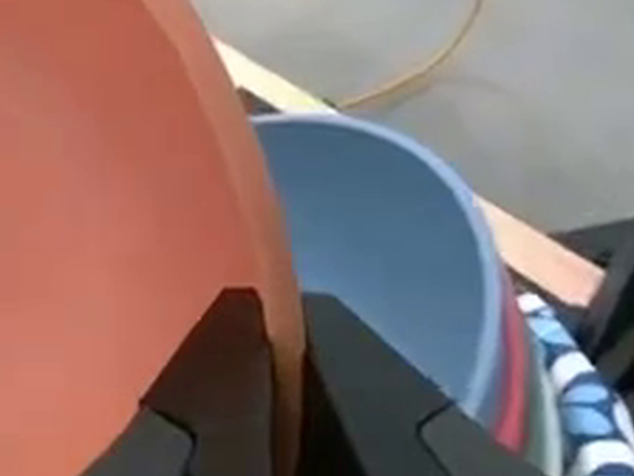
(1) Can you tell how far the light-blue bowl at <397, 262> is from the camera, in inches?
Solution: 8.9 in
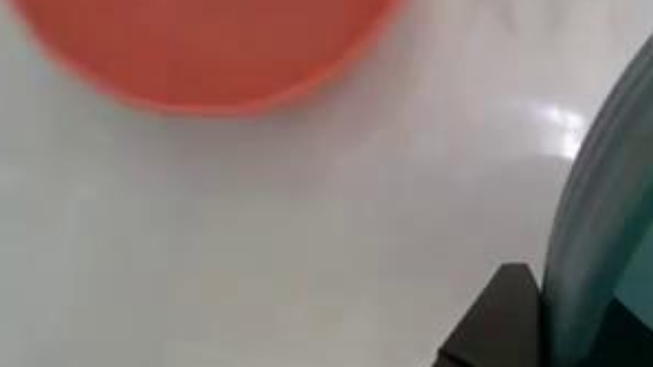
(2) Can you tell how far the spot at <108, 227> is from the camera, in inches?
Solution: 12.3 in
